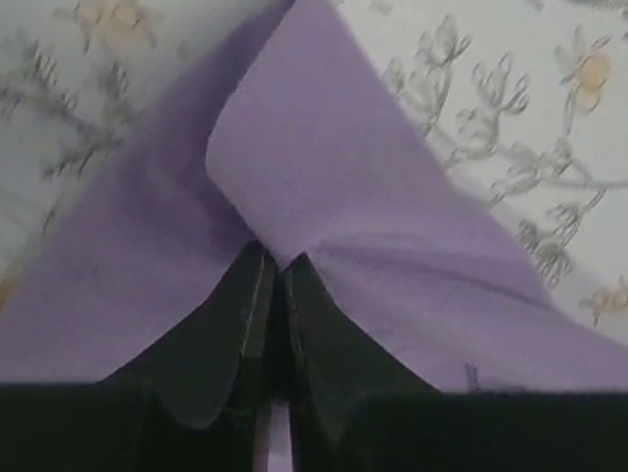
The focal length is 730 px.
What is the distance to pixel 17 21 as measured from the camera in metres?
0.17

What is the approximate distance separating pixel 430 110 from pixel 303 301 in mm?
118

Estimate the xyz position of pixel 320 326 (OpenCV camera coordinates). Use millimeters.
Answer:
(1, 12, 101)

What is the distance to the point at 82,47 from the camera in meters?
0.18

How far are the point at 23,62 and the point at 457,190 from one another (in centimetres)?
12.9

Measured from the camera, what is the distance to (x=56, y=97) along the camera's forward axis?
17.8cm

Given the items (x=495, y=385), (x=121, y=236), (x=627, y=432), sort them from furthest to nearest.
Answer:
(x=495, y=385)
(x=121, y=236)
(x=627, y=432)

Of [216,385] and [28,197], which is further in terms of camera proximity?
[28,197]

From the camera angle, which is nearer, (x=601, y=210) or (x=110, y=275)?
(x=110, y=275)

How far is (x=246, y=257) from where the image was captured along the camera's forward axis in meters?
0.14

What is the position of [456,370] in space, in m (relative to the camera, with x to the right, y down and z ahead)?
(0.043, 0.041, 0.230)

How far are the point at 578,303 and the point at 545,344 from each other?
0.075 ft

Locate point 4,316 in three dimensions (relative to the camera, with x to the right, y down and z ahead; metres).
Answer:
(-0.080, 0.021, 0.186)

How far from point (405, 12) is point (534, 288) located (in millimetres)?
98

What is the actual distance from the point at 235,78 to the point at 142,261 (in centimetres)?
5.4

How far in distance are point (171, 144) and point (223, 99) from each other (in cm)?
1.8

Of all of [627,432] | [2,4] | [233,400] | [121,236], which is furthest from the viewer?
[121,236]

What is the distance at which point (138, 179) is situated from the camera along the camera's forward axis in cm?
18.7

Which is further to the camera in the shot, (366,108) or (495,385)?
(495,385)

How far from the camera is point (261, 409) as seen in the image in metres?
0.08

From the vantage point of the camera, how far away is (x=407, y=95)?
210 mm

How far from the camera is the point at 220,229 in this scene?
192mm

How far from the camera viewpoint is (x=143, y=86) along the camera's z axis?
0.18m
